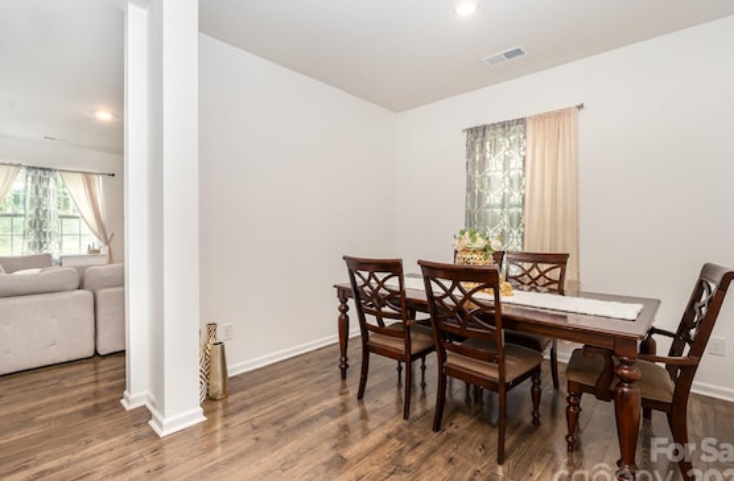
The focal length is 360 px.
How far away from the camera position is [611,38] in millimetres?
2750

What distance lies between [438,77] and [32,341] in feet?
13.9

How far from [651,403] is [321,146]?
3.12 meters

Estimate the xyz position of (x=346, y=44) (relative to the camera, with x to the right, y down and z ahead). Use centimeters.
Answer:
(-16, -156, 284)

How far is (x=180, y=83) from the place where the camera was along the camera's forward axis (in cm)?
209

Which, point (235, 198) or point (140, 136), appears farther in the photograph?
point (235, 198)

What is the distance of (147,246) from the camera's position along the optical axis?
2.32 meters

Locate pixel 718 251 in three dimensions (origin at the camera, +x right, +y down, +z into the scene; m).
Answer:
(2.44, 0.08, 2.51)

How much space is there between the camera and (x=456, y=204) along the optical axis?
3.92 m

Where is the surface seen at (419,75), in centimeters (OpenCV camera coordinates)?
(50, -158, 342)

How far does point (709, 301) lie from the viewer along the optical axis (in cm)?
156

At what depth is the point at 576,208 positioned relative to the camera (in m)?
3.09

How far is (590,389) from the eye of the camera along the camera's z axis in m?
1.78

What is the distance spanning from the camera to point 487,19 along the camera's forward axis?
2494mm

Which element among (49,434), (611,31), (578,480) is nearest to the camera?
(578,480)

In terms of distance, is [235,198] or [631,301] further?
[235,198]

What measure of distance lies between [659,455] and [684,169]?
197cm

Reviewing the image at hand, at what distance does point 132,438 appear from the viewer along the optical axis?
1.99 meters

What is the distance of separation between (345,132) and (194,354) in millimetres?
2622

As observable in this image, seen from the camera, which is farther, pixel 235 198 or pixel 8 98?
pixel 8 98

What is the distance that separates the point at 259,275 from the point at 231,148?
107 centimetres

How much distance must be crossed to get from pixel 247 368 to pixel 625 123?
3.63m

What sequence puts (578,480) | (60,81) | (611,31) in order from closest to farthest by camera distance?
(578,480) → (611,31) → (60,81)
